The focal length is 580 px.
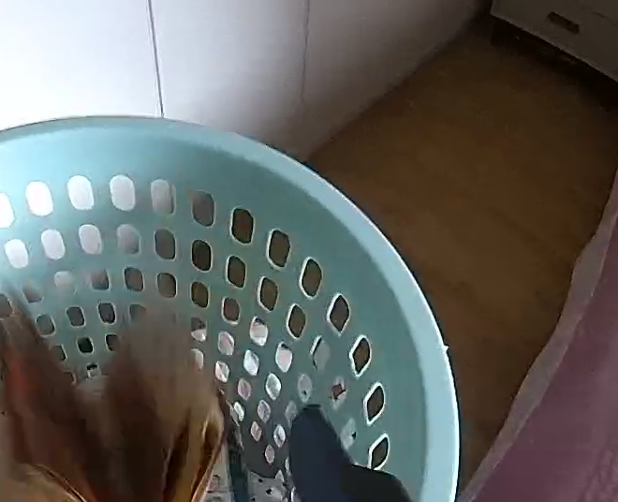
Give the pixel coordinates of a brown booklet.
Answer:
(100, 474)

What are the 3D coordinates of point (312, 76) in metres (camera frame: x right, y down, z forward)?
(0.018, -0.343, 1.113)

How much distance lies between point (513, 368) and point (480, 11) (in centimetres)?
133.5

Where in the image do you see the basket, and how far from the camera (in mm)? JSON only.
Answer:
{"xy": [108, 269], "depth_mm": 299}

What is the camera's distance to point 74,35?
56.6cm

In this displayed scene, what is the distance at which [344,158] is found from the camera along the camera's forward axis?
1326 millimetres

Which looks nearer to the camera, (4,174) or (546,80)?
(4,174)

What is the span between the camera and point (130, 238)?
0.285m

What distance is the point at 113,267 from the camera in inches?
11.80

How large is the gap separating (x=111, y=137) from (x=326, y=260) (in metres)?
0.108

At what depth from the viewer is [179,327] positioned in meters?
0.329

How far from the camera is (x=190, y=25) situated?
73.5cm

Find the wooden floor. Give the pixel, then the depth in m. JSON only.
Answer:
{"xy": [455, 109], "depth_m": 1.507}

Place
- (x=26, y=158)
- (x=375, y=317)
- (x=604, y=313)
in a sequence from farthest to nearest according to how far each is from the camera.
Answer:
(x=604, y=313) > (x=26, y=158) > (x=375, y=317)

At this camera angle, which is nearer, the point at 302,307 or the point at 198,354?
the point at 302,307

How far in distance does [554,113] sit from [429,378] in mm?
1611

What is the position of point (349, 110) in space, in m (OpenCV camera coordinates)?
(0.107, -0.332, 1.356)

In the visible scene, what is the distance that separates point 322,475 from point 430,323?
0.348 feet

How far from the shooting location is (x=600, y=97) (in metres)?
1.663

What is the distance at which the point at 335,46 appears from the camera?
112.5 cm
